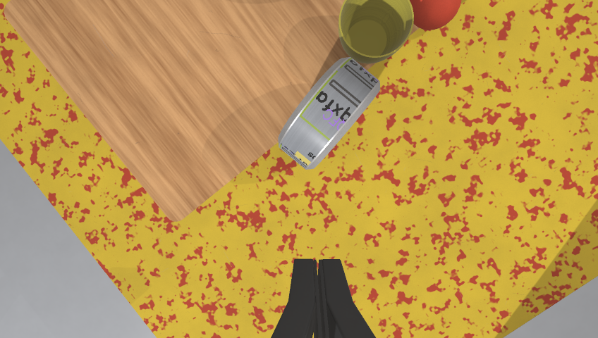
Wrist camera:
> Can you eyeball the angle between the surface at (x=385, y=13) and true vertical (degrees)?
17 degrees
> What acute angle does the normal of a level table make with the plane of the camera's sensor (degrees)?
85 degrees
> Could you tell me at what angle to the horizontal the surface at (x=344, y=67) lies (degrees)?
39 degrees
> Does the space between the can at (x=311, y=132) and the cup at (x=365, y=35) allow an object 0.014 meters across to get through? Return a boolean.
false
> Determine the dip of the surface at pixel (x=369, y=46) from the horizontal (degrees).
0 degrees
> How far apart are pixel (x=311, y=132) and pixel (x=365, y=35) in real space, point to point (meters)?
0.126 meters
